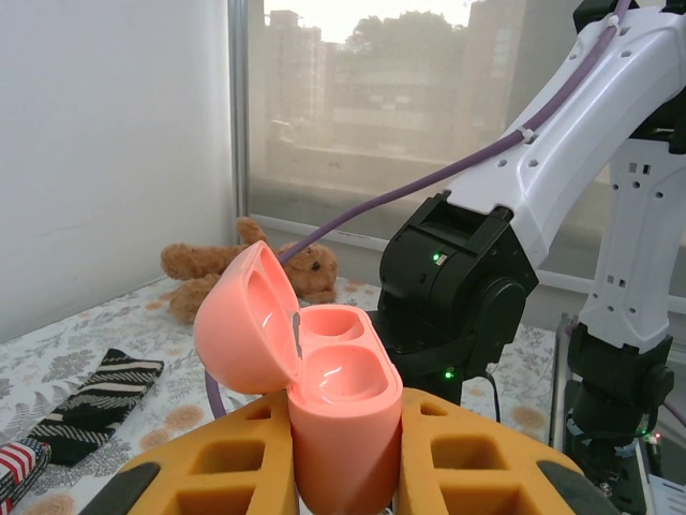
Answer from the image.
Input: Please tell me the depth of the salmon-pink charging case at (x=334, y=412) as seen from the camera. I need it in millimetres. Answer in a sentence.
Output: The distance from the camera to the salmon-pink charging case at (x=334, y=412) is 68 mm.
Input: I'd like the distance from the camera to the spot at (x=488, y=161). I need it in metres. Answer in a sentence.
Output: Measured from the camera, the spot at (x=488, y=161) is 0.270 m away.
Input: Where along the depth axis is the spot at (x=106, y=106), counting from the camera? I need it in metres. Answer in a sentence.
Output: The estimated depth of the spot at (x=106, y=106) from the camera is 0.725 m.
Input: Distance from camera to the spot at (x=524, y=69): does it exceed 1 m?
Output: No
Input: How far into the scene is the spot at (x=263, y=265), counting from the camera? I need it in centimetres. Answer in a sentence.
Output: Relative to the camera, the spot at (x=263, y=265) sits at a depth of 9.8 cm.
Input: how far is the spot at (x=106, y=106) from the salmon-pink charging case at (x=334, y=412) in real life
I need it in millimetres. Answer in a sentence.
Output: Between the salmon-pink charging case at (x=334, y=412) and the spot at (x=106, y=106), the distance is 821 mm.
